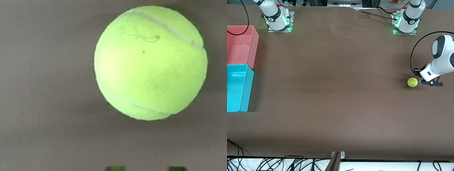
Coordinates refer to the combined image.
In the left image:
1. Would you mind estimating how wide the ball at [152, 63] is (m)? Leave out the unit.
0.064
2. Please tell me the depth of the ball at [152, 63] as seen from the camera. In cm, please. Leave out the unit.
20.1
